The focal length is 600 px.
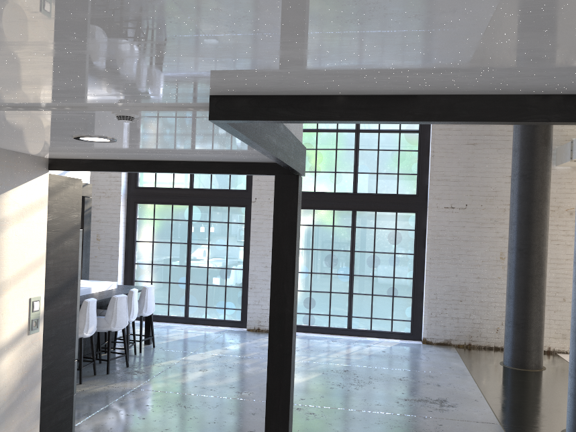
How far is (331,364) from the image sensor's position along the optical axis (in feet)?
26.7

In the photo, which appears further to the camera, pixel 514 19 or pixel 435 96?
pixel 435 96

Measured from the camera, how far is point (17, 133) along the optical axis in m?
3.06

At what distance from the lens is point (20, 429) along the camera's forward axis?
4.00m

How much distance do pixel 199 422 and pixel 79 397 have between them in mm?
1470

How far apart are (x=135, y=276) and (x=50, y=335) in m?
6.77

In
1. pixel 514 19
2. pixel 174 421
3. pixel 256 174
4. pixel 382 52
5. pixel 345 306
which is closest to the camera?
pixel 514 19

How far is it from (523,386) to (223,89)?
684 centimetres

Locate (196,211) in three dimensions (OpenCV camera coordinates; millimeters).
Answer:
(-1700, -80, 11002)

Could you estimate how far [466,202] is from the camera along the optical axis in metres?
9.92

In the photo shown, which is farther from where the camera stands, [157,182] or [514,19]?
[157,182]

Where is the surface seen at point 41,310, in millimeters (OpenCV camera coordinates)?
(-1772, 682, 4213)

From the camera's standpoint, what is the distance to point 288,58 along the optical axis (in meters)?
1.52

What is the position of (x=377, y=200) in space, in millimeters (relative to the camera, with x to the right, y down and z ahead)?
(1557, -272, 10412)

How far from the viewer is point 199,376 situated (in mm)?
7160

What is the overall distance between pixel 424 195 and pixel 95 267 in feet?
20.0

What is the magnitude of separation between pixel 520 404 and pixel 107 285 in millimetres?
5509

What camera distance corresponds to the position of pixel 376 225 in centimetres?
1046

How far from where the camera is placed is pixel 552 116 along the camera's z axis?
1.81m

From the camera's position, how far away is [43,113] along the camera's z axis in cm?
243

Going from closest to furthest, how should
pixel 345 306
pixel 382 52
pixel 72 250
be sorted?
pixel 382 52
pixel 72 250
pixel 345 306

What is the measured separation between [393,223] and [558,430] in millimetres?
5094
